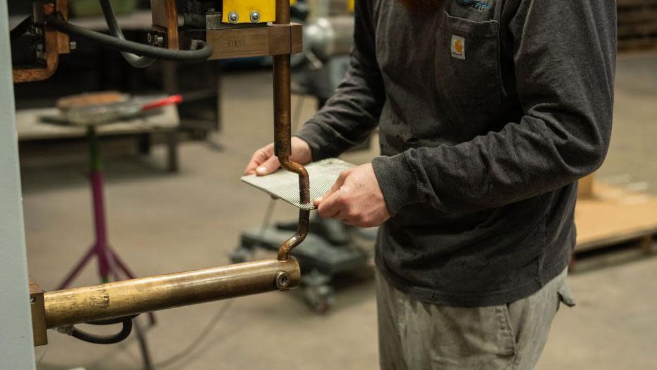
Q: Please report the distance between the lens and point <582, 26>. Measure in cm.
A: 217 cm.
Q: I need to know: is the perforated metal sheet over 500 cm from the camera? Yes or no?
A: No.
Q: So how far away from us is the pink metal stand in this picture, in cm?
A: 434 cm.
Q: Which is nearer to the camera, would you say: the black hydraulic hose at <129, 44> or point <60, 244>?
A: The black hydraulic hose at <129, 44>.
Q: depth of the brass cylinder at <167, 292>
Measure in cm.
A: 207 cm.
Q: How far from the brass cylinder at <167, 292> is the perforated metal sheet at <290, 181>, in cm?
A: 47 cm.
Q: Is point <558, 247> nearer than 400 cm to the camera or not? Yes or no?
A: Yes.
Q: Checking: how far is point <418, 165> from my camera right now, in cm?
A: 228 cm.
